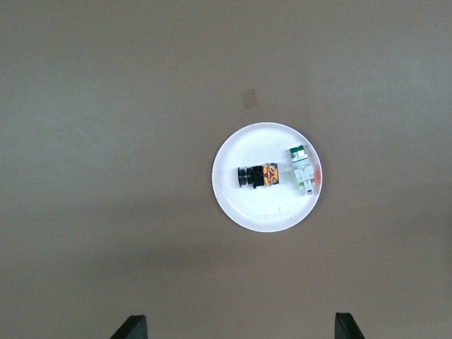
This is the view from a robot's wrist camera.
In reality, the plate seen at (271, 208) is 184 millimetres wide.
From where the picture was taken, the plate seen at (271, 208) is about 556 millimetres away.
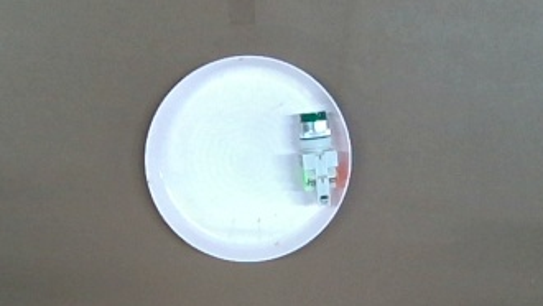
From where the picture was taken, the plate is about 583 millimetres away.
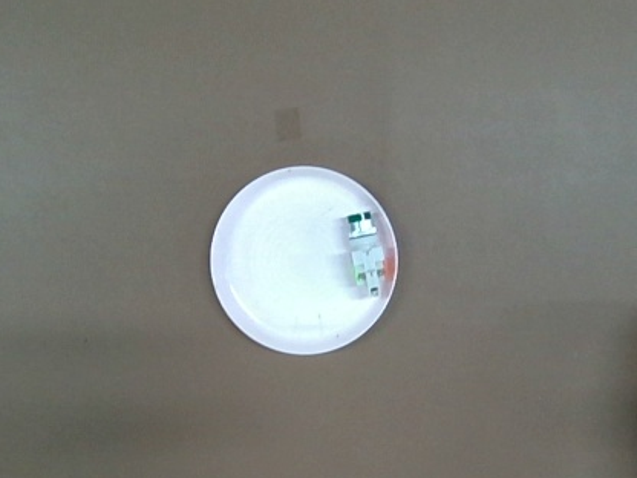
From where the picture was taken, the plate is about 603 millimetres away.
